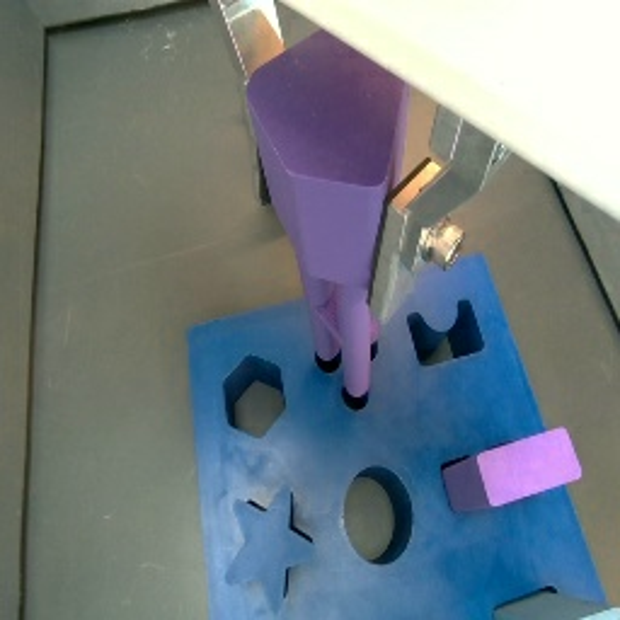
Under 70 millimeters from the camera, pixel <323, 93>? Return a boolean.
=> false
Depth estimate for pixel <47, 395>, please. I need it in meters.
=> 0.302 meters
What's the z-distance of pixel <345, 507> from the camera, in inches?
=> 11.0 inches
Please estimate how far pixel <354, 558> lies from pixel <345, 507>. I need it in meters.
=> 0.053 meters
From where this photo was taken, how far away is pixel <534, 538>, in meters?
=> 0.231 meters
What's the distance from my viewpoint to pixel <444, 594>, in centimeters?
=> 22.1 centimeters
